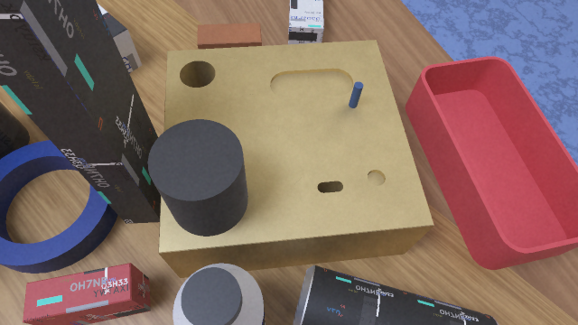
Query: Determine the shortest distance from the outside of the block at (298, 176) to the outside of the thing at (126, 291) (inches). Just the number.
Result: 0.9
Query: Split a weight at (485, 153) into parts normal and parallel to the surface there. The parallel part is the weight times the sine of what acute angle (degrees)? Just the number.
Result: 0
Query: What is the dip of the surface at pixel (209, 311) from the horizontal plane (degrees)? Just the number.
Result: 0
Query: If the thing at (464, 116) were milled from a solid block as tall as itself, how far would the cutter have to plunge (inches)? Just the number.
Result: 1.8
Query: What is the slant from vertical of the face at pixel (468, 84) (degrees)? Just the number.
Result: 0
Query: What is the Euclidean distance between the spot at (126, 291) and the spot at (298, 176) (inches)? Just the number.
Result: 5.4
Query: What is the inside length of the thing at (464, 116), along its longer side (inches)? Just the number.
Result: 6.9
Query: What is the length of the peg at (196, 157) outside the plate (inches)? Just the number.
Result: 2.3
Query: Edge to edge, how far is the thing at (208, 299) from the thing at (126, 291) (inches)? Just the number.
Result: 1.4
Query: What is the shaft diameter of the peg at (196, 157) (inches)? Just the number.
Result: 2.1
